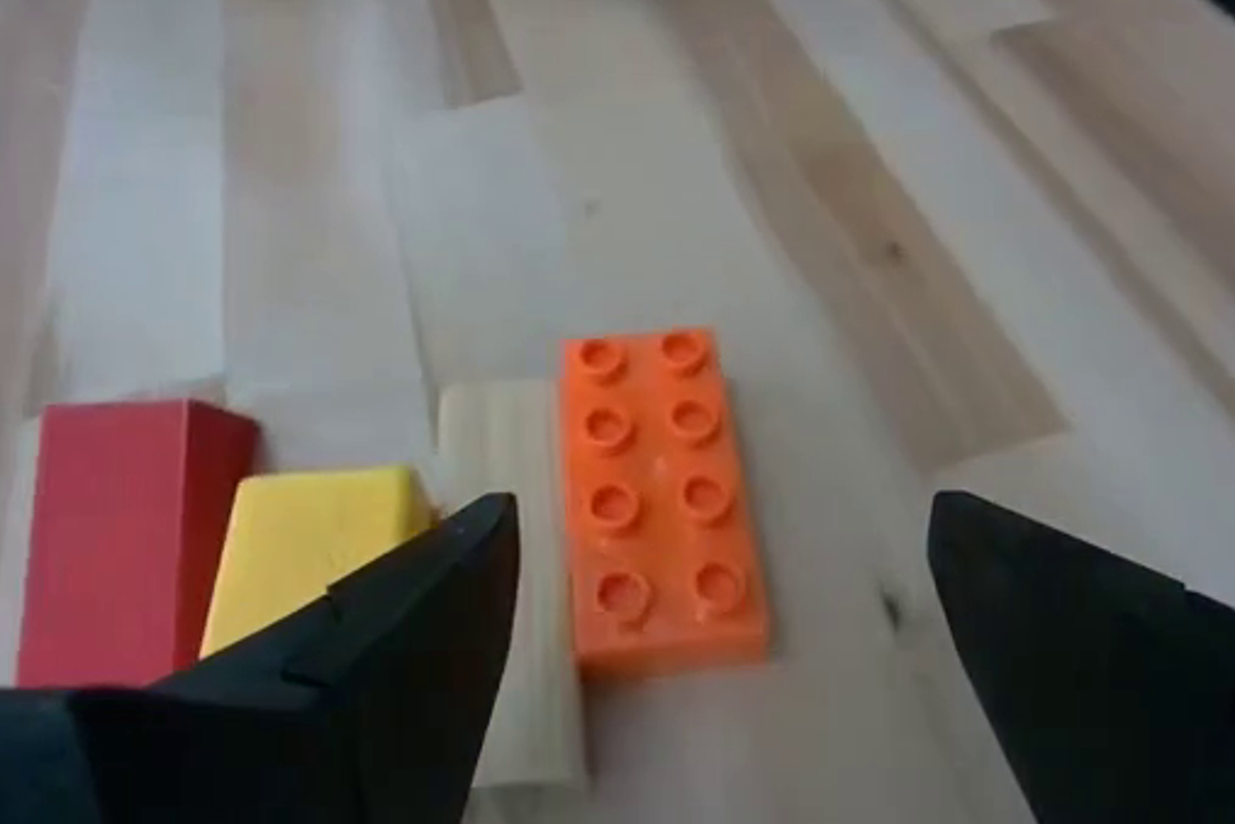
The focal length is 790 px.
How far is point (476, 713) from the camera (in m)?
0.088
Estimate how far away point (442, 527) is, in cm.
9.2
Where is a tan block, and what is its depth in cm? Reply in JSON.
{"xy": [544, 613], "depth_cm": 14.8}
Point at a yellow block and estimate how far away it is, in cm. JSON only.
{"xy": [315, 557], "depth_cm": 12.4}
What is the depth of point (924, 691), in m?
0.141
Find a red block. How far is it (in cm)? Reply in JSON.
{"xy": [127, 535], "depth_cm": 13.2}
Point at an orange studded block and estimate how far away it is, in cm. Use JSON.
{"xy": [656, 498], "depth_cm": 14.0}
